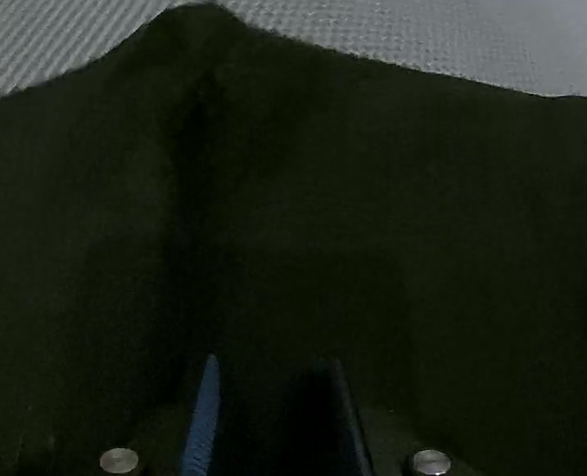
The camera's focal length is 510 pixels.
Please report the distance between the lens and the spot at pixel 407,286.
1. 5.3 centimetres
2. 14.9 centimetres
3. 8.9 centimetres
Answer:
2
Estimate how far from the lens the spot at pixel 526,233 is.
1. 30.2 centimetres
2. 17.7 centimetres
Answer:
2
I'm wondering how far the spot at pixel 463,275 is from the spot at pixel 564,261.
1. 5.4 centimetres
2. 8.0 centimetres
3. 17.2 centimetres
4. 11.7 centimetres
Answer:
1
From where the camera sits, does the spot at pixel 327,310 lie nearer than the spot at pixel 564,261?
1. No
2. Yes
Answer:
2
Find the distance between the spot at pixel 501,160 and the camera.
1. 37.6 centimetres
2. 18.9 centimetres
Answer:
2
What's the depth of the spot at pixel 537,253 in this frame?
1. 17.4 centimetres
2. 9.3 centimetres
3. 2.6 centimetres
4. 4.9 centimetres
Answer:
1
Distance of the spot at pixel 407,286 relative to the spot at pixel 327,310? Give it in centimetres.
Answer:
2.8 centimetres
